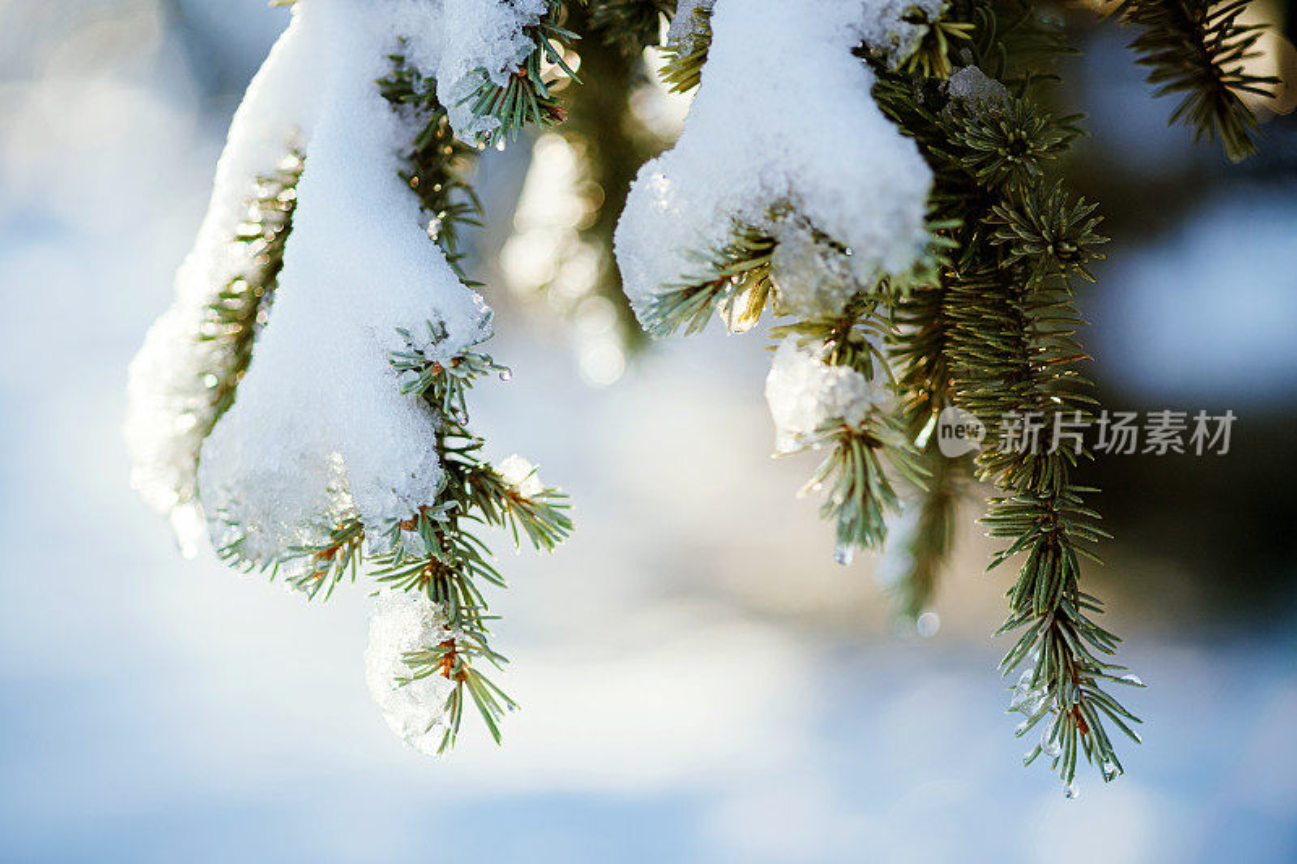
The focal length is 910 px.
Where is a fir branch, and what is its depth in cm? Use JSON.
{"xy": [1018, 370], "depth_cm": 27.1}
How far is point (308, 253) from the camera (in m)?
0.27
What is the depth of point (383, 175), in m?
0.29
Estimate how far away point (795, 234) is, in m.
0.22
